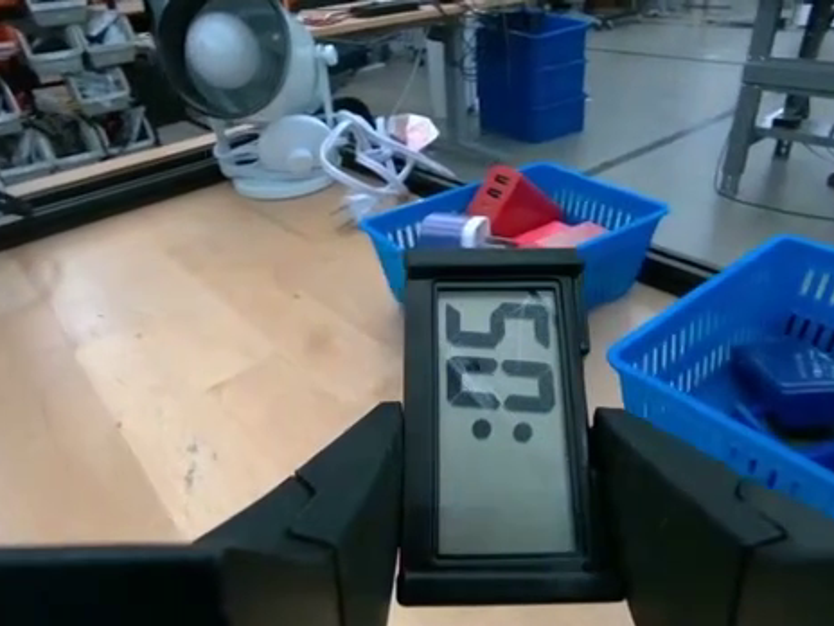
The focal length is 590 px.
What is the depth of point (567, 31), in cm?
296.2
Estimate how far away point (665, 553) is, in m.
0.074
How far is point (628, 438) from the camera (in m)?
0.088
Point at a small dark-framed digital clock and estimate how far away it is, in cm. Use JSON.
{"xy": [502, 536], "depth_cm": 9.9}
